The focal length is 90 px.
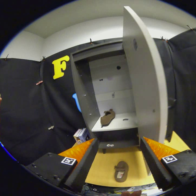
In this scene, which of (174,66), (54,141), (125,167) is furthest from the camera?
(54,141)

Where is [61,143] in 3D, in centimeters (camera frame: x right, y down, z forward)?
(-60.0, 75.3, 111.8)

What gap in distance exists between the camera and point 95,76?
2.657 feet

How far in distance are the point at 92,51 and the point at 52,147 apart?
1407mm

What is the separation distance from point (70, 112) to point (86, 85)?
0.600m

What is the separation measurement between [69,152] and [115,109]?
2.468 ft

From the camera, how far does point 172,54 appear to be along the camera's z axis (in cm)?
75.0

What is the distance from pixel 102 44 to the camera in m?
0.468

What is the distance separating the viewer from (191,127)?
0.570m

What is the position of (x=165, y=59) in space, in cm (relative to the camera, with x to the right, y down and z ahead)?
(83.2, -61.5, 81.8)

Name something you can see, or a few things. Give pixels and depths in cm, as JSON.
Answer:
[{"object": "shelf", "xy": [121, 122], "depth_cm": 60.6}, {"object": "yellow floor mat", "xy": [106, 165], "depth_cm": 50.4}]

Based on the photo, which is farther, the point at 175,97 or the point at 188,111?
the point at 175,97

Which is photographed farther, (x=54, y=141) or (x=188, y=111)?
(x=54, y=141)

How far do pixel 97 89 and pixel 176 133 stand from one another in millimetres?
1349

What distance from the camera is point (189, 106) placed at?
0.618 metres

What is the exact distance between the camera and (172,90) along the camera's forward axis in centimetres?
86.5

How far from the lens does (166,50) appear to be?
78.0 cm

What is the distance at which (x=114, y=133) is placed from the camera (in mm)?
791
